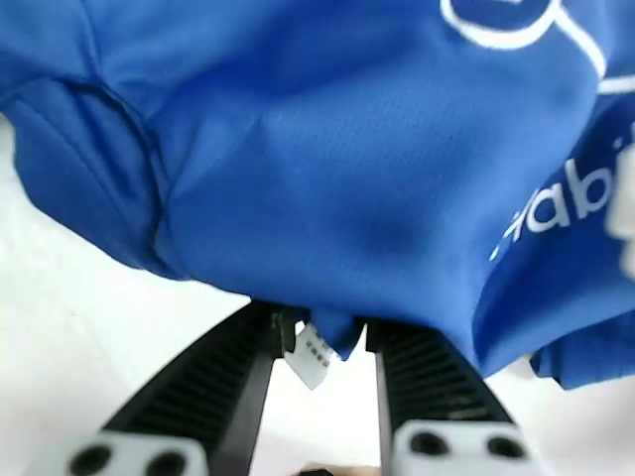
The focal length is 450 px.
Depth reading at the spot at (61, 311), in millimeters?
183 mm

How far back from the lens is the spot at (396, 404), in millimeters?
87 mm

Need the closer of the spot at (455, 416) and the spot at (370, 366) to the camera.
the spot at (455, 416)

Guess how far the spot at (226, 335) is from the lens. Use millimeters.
109 mm

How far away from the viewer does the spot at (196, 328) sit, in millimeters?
188 mm

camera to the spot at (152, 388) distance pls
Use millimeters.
91 mm

